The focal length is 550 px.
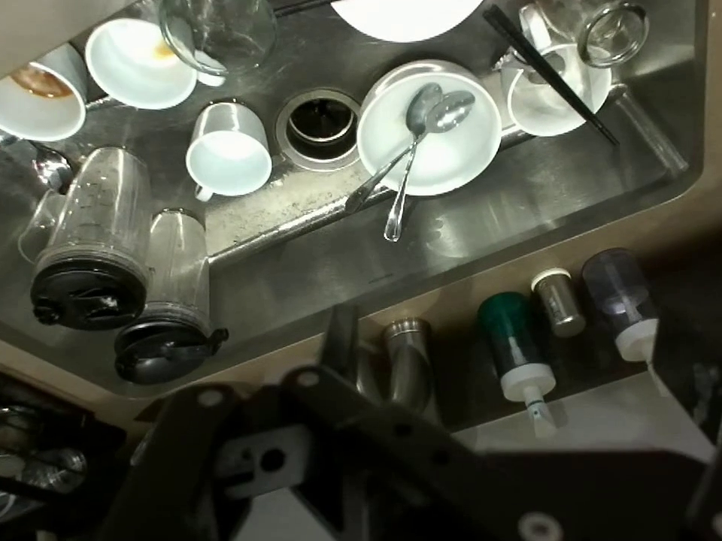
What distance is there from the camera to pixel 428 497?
77mm

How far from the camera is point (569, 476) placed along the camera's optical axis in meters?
0.087

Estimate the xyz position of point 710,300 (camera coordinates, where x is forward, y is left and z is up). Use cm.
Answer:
(60.4, -40.2, -3.5)

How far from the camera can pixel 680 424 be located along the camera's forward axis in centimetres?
58.2

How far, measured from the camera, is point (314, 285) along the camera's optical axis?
72.4 cm

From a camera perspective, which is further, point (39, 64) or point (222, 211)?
point (222, 211)

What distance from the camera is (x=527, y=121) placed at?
60.4 centimetres

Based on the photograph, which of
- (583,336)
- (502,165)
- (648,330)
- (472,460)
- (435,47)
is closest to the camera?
(472,460)

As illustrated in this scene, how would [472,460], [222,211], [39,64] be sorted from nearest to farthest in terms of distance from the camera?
[472,460] < [39,64] < [222,211]

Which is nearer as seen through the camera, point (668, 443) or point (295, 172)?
point (668, 443)

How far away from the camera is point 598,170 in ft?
2.060

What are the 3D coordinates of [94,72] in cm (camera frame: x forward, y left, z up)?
(52.1, 23.9, 17.9)

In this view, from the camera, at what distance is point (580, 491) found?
0.272 feet

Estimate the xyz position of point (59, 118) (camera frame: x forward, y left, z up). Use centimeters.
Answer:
(55.8, 28.8, 14.7)

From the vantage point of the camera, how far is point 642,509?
79 millimetres

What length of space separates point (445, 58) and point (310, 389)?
55.6cm

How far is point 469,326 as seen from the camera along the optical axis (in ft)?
2.272

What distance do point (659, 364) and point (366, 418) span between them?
0.102 meters

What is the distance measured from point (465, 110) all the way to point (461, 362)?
31.8 centimetres

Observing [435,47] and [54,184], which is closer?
[435,47]

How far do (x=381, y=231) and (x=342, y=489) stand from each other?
2.077ft

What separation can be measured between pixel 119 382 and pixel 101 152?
0.281m

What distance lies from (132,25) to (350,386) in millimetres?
500
